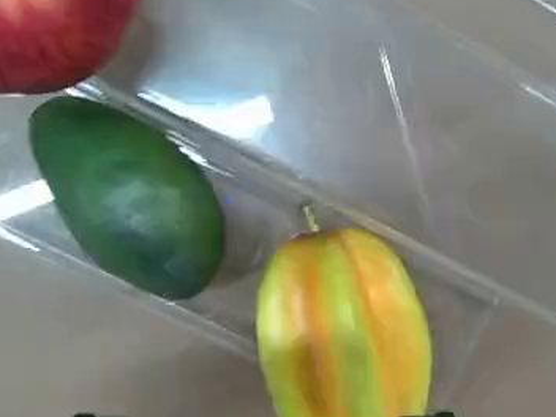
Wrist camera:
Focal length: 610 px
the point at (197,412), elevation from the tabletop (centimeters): 0
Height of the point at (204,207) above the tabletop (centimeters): 7
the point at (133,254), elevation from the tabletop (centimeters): 8
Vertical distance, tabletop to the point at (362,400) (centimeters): 9
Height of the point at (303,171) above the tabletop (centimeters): 0
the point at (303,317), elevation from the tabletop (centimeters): 8
